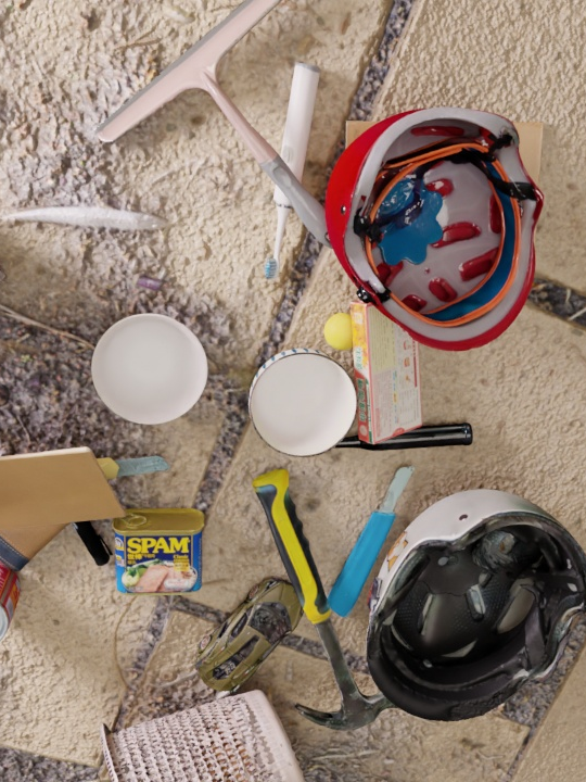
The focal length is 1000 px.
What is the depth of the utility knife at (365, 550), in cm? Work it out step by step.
Edges: (411, 466), (334, 613)
True span across the line of sight: about 19.4 cm
Span in the image = sqrt((411 - 334)^2 + (613 - 466)^2) = 166 px
Depth = focal length * true span / span in the image = 1000 * 19.4 / 166 = 116.9 cm
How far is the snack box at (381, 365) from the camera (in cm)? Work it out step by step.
Edges: (370, 304), (378, 443)
True span across the line of sight: about 15.1 cm
Span in the image = sqrt((378 - 370)^2 + (443 - 304)^2) = 139 px
Depth = focal length * true span / span in the image = 1000 * 15.1 / 139 = 108.6 cm
